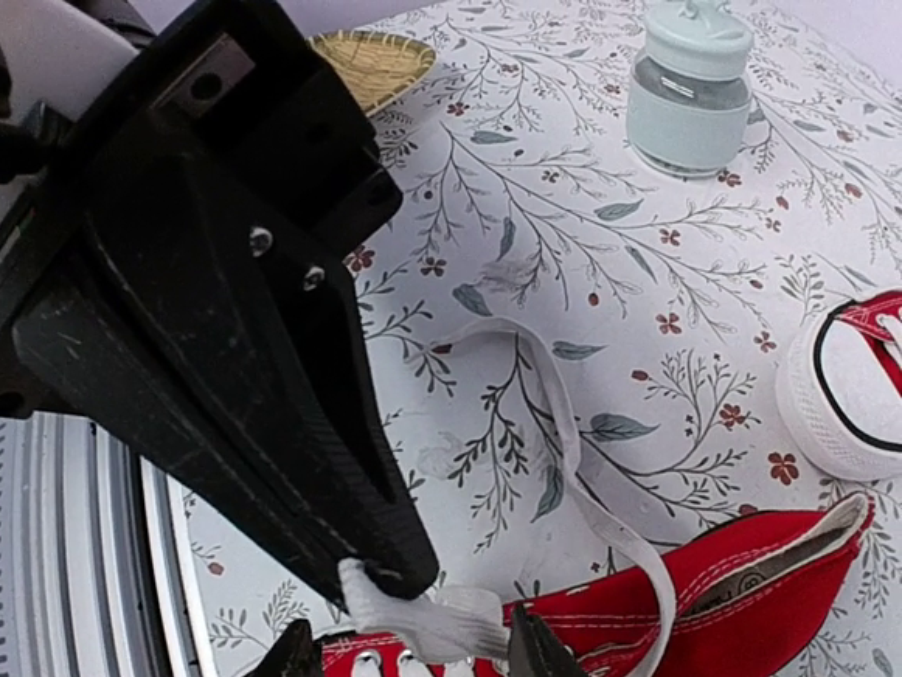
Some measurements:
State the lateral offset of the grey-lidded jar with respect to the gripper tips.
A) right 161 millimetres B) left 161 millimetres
A) right 161 millimetres
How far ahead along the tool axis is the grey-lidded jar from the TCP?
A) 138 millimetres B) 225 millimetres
B) 225 millimetres
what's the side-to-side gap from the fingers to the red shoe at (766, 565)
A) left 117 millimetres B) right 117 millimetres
B) right 117 millimetres
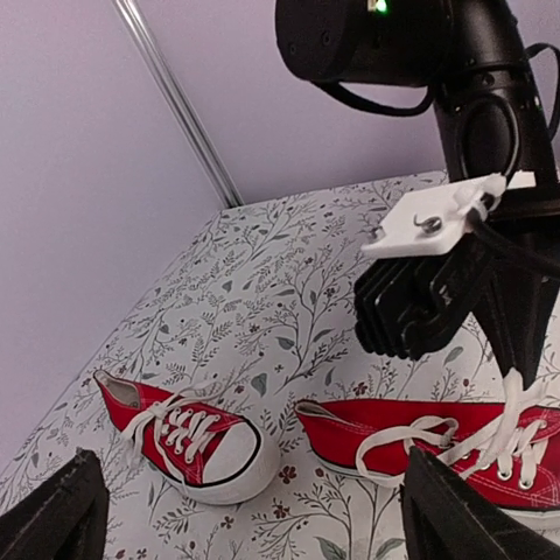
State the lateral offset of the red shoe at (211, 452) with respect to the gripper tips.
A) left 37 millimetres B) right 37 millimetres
A) left 37 millimetres
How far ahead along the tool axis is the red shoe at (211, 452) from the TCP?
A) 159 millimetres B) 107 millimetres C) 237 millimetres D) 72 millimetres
A) 159 millimetres
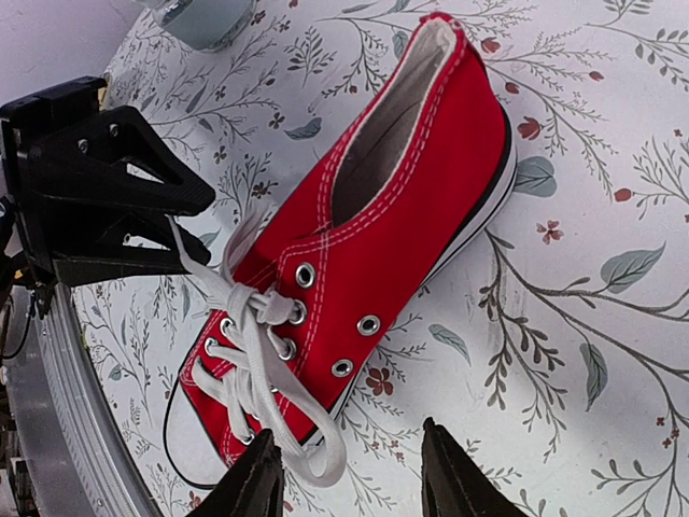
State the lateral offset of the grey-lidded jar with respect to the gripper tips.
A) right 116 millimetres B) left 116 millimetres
B) left 116 millimetres
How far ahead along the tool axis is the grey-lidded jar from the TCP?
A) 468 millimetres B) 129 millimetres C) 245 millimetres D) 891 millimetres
C) 245 millimetres
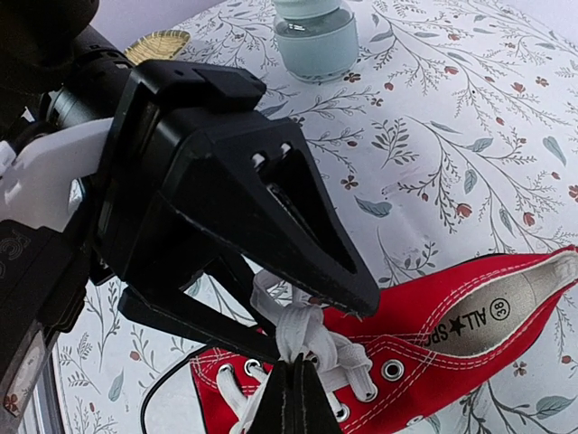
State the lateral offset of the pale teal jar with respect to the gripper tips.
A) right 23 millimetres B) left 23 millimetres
A) right 23 millimetres
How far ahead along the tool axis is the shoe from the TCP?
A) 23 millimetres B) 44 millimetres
B) 44 millimetres
